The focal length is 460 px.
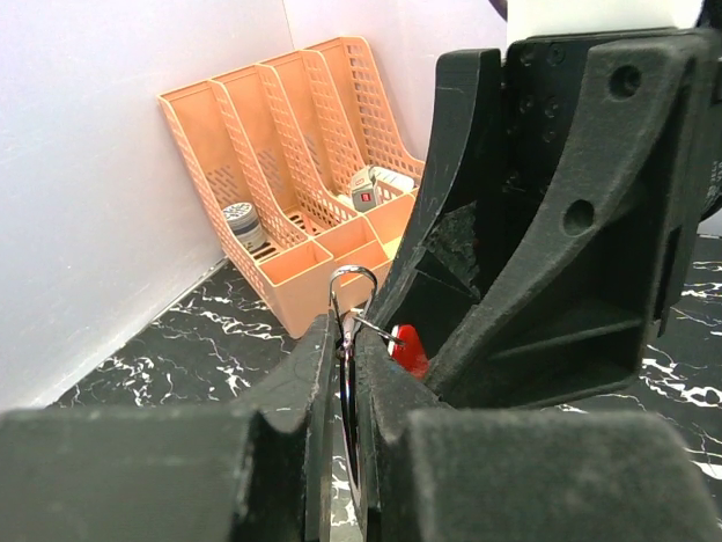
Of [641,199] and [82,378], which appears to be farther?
[82,378]

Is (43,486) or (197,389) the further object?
(197,389)

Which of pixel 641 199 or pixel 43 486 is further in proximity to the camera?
pixel 641 199

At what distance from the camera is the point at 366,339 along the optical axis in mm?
122

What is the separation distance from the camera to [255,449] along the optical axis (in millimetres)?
36

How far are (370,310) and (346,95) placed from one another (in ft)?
2.341

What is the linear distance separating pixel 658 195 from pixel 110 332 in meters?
0.700

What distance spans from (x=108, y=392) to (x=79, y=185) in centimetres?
27.5

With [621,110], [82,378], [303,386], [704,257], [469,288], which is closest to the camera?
[303,386]

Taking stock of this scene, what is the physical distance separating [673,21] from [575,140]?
4.1cm

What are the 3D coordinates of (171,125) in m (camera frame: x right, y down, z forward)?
(-0.279, -0.214, 0.660)

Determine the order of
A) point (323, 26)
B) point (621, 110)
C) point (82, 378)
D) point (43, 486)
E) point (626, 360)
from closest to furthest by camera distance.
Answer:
point (43, 486) → point (621, 110) → point (626, 360) → point (82, 378) → point (323, 26)

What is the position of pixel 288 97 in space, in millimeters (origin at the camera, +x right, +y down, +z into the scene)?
(-121, -289, 756)

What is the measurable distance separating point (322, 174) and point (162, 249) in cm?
31.2

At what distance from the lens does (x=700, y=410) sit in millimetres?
405

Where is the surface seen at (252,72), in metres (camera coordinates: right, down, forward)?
(-0.171, -0.313, 0.711)

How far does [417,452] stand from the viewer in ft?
0.105

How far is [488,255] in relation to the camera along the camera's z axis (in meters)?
0.170

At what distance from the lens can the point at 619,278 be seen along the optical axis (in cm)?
13.3

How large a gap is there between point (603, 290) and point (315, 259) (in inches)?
19.46

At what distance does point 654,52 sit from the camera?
101 mm

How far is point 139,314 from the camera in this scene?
678 millimetres

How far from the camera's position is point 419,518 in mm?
29
